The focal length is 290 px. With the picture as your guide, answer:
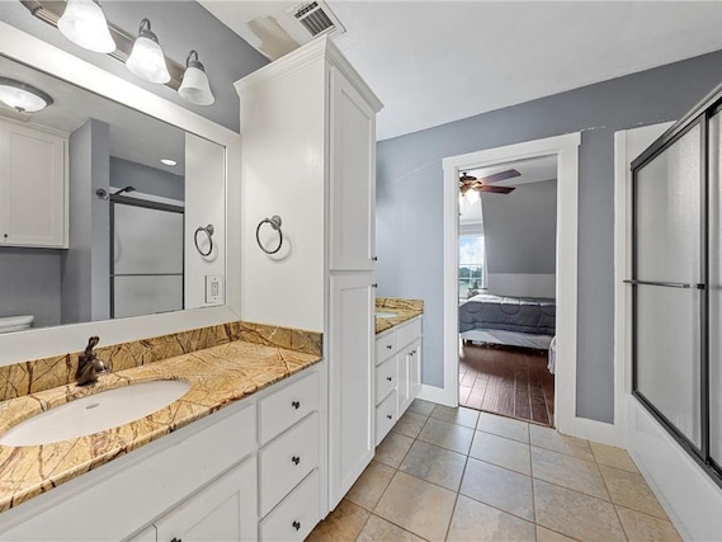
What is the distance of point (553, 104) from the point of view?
7.26ft

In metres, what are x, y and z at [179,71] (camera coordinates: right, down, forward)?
(-0.83, -0.91, 1.30)

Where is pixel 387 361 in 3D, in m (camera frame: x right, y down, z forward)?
(0.17, 0.60, 1.95)

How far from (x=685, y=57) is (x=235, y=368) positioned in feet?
10.0

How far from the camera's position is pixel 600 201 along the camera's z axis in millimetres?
2078

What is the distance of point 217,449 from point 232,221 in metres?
1.04

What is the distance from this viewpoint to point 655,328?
1.71 metres

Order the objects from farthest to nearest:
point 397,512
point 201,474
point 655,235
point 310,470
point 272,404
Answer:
1. point 655,235
2. point 397,512
3. point 310,470
4. point 272,404
5. point 201,474

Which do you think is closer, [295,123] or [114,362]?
[114,362]

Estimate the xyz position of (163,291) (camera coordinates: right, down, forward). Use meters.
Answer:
(-0.87, 0.09, 1.24)

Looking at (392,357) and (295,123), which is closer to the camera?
(295,123)

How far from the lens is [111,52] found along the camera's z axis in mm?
1031

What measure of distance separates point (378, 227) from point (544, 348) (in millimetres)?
2836

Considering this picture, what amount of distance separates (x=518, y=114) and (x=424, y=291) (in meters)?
1.59

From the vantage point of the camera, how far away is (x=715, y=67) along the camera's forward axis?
1.81 meters

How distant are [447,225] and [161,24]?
2.19 metres

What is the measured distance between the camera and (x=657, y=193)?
1.70m

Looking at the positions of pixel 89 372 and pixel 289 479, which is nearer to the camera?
pixel 89 372

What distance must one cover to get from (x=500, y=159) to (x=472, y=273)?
14.7ft

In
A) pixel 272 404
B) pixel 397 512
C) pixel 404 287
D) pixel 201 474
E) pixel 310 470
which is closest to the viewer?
pixel 201 474

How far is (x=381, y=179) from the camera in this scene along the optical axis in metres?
2.90

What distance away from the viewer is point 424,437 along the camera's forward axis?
2107 mm

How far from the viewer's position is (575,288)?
2.15m
